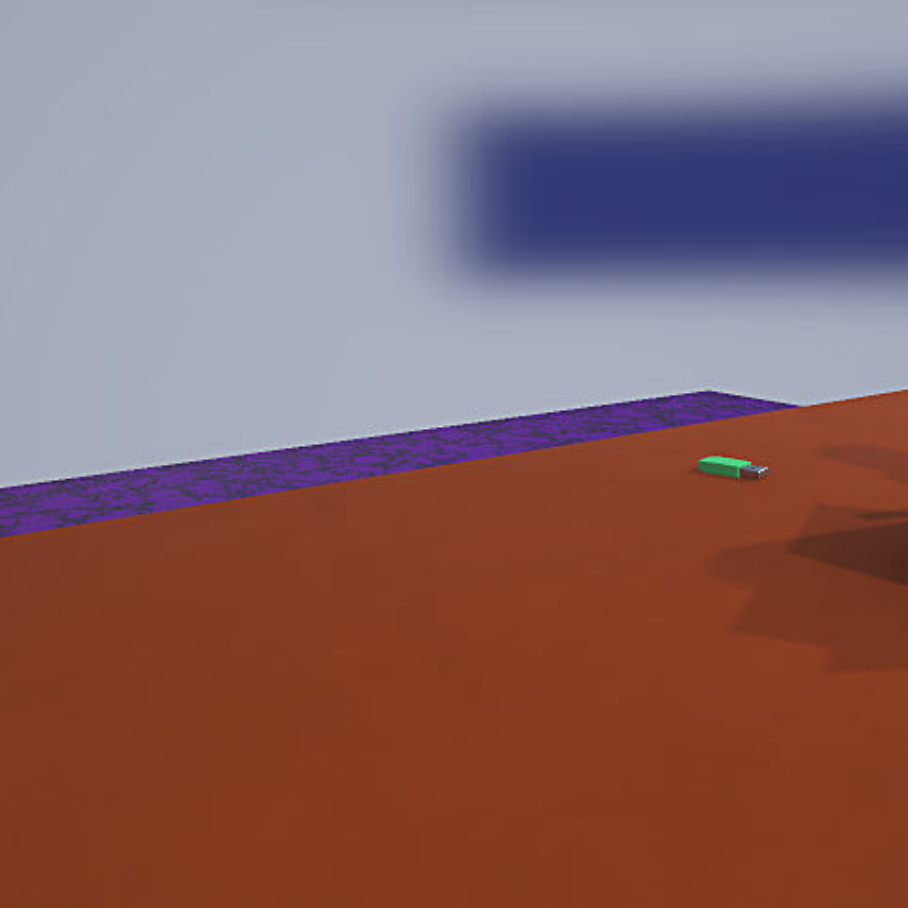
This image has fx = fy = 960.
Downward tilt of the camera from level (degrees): 13
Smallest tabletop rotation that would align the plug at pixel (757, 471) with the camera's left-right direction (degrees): 46
